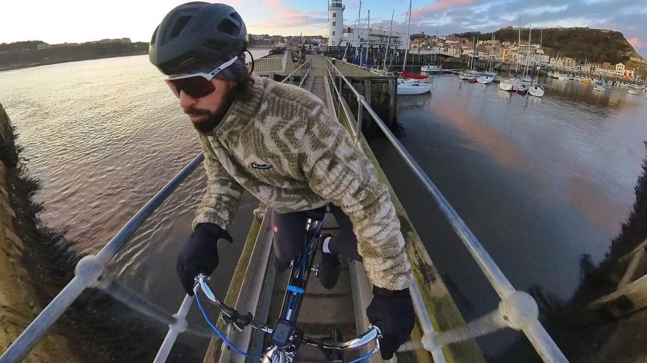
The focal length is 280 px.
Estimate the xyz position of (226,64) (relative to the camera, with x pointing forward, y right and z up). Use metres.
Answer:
(1.10, -0.37, 0.45)

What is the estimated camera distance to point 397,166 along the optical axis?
1522cm

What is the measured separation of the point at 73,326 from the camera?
22.6 ft

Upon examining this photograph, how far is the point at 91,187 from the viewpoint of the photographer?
12.2 meters

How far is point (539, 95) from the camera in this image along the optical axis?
128ft

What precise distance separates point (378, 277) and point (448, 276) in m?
8.75

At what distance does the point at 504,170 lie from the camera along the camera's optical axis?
15953 millimetres

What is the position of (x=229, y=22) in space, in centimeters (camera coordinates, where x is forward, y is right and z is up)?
(115, -38, 65)

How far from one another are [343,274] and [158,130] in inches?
758

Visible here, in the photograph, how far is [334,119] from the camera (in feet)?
4.05

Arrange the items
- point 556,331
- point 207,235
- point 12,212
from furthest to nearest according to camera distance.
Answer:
1. point 12,212
2. point 556,331
3. point 207,235

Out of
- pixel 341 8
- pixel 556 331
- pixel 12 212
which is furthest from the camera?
pixel 341 8

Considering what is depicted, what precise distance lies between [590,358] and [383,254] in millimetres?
9257

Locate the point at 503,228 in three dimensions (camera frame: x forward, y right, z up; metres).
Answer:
(11.24, 7.15, -1.88)

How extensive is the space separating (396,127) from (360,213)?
20954 mm

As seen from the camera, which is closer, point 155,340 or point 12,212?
point 155,340

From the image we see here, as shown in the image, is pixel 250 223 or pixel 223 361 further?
pixel 250 223

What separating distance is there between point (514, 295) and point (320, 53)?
59446 mm

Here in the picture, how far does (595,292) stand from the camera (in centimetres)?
891

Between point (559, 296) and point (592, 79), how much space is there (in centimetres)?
7664

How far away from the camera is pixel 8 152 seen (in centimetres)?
1550

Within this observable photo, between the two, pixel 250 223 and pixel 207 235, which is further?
pixel 250 223

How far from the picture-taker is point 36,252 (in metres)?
9.13
